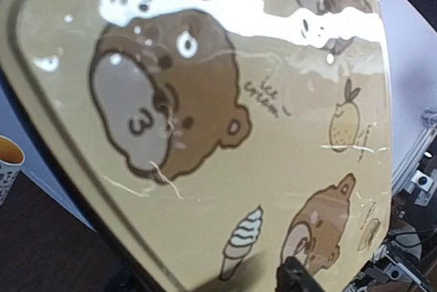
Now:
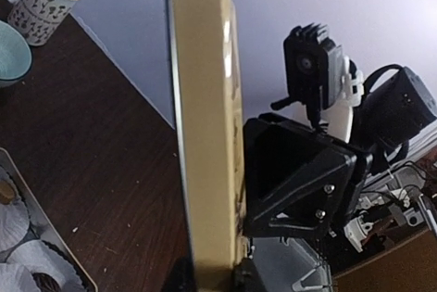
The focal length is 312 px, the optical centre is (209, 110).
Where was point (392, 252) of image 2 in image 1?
out of view
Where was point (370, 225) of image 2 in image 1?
[364, 289]
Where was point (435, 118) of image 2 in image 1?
moved
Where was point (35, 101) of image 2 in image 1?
[2, 257]
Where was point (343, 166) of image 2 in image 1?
moved
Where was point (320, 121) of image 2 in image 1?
hidden
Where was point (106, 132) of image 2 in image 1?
[71, 275]
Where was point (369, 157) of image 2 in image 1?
moved
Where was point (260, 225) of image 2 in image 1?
moved
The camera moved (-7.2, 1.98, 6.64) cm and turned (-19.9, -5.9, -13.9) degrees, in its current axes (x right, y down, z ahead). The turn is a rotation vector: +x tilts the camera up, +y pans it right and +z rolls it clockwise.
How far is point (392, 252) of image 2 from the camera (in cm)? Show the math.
In image 1: out of view, so can't triangulate
Depth ~ 245.8 cm
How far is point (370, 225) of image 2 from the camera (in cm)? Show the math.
In image 1: (364, 289)
Lens distortion: too large to triangulate
Depth ~ 119.7 cm
